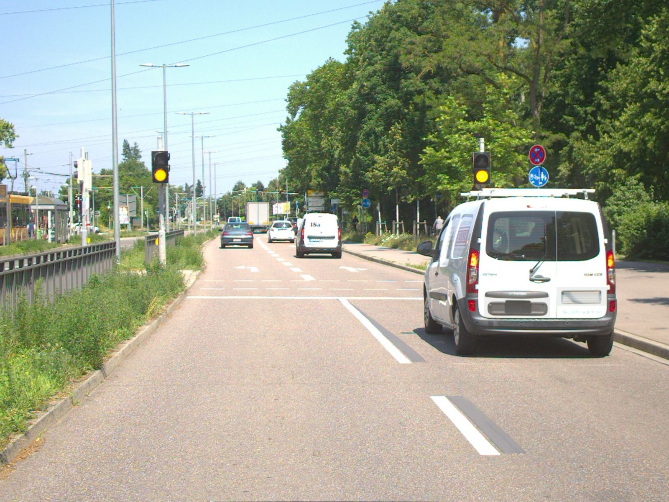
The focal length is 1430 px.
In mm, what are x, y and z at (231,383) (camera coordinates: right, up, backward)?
(-951, -1218, -13277)

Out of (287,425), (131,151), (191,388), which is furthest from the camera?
(131,151)

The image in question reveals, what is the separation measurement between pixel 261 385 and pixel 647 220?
108 feet

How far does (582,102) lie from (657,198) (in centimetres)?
1084

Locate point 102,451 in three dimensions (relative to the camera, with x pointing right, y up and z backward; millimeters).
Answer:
(-1520, -1305, -9378)

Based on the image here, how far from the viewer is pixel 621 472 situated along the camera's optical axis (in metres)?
8.68

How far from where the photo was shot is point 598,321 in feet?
50.3

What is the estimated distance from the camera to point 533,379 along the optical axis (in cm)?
1386

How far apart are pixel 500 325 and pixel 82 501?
8160mm

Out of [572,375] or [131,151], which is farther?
[131,151]

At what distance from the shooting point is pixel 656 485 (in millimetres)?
8333

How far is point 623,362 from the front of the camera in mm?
15740

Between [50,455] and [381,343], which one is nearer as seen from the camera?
[50,455]

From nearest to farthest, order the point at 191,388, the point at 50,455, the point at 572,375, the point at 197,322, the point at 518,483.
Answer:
1. the point at 518,483
2. the point at 50,455
3. the point at 191,388
4. the point at 572,375
5. the point at 197,322

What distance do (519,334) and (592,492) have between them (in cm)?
715

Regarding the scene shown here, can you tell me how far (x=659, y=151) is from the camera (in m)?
54.9

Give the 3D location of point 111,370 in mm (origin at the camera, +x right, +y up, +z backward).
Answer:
(-2081, -1105, -13384)

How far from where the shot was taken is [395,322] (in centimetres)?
2140

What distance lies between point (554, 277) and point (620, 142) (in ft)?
148

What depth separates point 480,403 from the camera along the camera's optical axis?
12.0 m

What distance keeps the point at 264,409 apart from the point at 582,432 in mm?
2579

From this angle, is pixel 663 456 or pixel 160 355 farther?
pixel 160 355

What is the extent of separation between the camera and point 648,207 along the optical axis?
52024mm
